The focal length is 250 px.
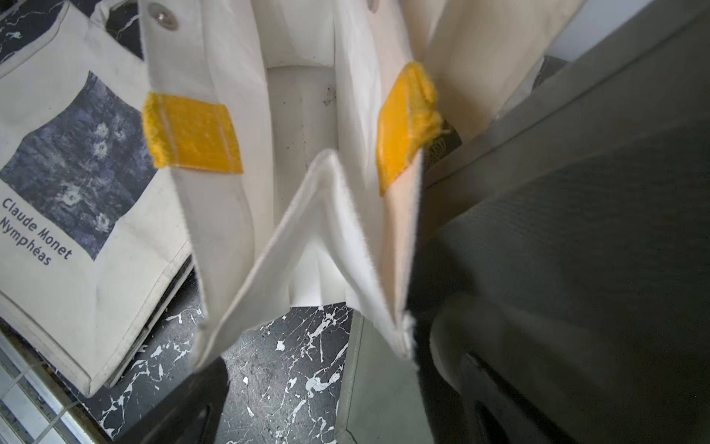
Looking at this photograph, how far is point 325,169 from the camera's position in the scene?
0.089m

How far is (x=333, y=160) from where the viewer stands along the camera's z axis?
8.7 centimetres

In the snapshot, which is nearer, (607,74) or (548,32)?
(607,74)

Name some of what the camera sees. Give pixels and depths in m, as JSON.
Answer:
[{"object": "printed bag", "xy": [76, 153], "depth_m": 0.310}]

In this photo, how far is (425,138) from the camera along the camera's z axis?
0.286 ft

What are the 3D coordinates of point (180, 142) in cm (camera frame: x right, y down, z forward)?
(-6.7, -3.2, 10.2)

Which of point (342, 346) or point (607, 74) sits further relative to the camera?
point (342, 346)

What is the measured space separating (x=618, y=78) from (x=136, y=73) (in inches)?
17.28

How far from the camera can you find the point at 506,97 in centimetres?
16.6

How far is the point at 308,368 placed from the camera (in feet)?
0.938

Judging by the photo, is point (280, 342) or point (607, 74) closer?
point (607, 74)

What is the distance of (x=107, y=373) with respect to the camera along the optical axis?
10.89 inches

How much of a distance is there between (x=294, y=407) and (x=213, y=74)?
11.95 inches

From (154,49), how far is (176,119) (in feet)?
0.126

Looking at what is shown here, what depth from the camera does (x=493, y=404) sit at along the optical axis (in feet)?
0.228

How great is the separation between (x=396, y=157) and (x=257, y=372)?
28.6 centimetres

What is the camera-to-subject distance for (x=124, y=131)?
0.996 ft

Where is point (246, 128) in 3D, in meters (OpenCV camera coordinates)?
(-0.056, -0.052, 0.142)
